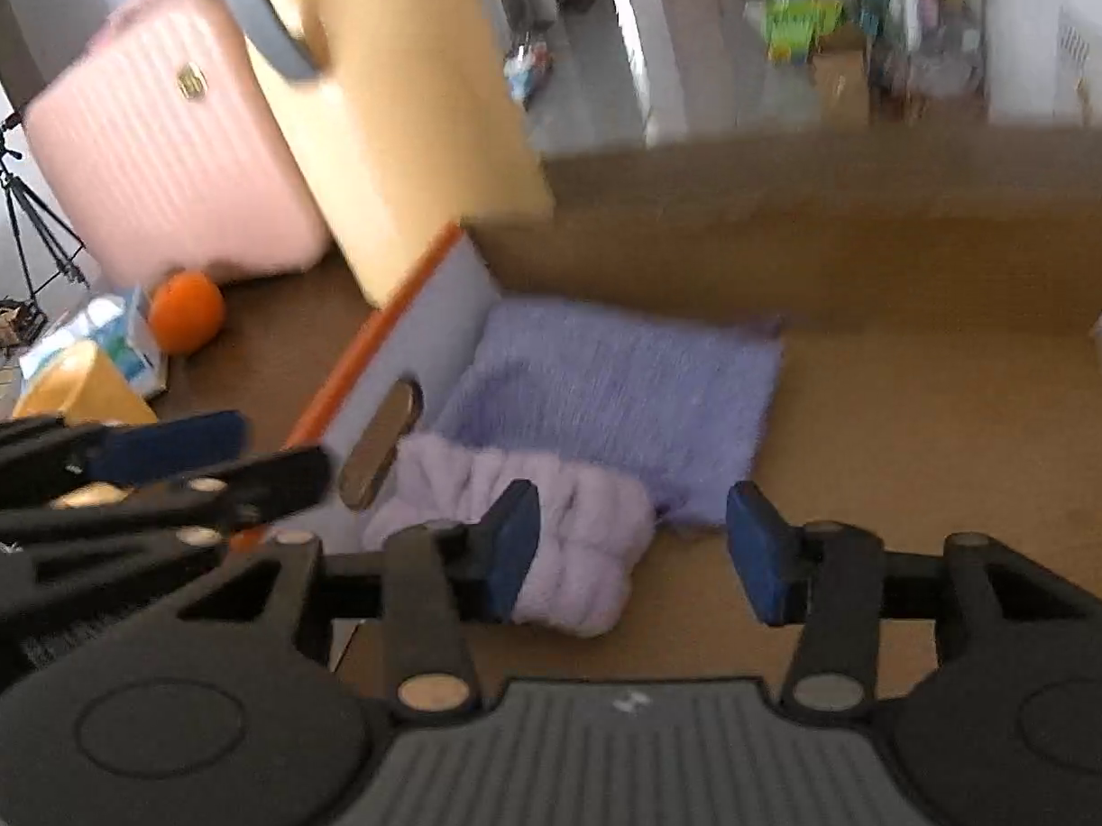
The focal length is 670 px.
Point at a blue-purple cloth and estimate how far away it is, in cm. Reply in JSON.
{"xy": [660, 401], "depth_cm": 26.0}
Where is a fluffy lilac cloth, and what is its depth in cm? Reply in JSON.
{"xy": [595, 531], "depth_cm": 20.9}
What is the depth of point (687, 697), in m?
0.060
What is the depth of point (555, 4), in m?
3.598
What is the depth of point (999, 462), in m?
0.231
